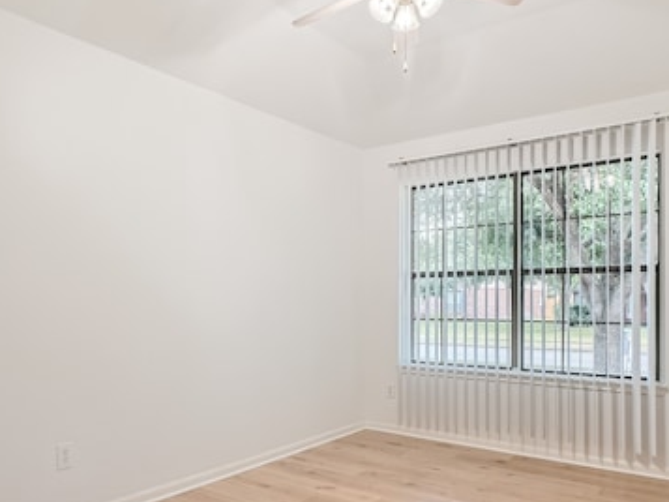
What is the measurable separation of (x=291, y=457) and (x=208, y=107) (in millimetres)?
2455

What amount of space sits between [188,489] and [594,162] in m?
3.37

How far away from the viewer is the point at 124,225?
3.08 m

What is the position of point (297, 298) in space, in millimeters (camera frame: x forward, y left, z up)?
(4331, 296, -367)

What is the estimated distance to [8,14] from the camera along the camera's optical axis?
2.65 meters

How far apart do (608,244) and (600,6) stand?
151cm

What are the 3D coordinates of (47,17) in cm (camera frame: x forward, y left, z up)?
(273, 138, 111)

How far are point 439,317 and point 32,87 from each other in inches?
129

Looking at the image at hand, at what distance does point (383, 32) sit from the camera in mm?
3387

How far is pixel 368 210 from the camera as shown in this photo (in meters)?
5.11

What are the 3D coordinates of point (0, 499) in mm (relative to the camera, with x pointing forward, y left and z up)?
(2444, 1517, -1127)

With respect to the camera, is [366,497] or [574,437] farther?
[574,437]

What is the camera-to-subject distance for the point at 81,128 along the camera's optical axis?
2.91 metres

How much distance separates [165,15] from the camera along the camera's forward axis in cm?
291

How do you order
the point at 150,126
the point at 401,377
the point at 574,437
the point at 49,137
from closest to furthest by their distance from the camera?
the point at 49,137, the point at 150,126, the point at 574,437, the point at 401,377

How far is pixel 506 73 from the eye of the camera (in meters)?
3.78

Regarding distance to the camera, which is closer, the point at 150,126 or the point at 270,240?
the point at 150,126

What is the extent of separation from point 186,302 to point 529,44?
2502 millimetres

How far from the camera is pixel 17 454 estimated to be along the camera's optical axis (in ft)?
8.28

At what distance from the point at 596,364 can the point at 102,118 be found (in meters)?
3.45

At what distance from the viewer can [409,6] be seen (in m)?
2.47

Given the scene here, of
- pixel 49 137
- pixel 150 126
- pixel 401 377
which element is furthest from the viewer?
pixel 401 377

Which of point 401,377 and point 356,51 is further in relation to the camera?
point 401,377
